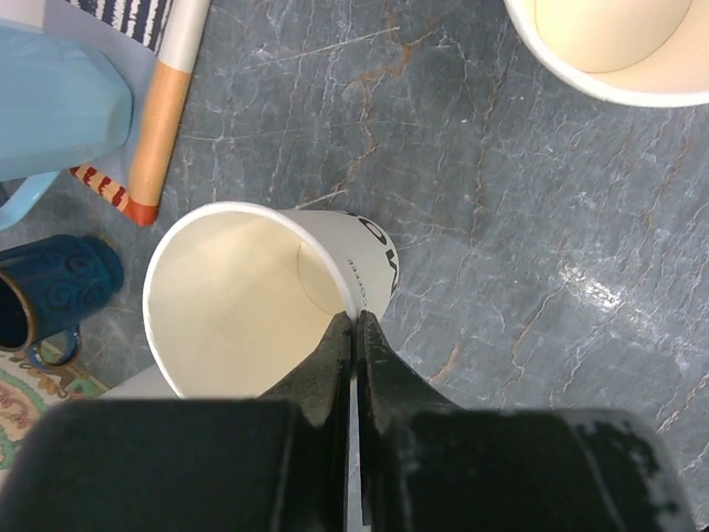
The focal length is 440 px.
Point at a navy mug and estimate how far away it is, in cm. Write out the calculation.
Location: (62, 277)
Edge pixels: (62, 235), (62, 364)
Size in pixels = 364 - 235 = 129 px
Actual size ≈ 9.1 cm
Distance from the camera = focal length × actual size / size in pixels = 440 × 9.1 / 129 = 31.0 cm
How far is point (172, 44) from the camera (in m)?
0.24
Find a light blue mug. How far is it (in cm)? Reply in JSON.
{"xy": [64, 99], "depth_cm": 22.5}
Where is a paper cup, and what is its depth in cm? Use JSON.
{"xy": [249, 282], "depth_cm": 20.6}
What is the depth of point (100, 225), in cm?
32.8
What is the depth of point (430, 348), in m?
0.28
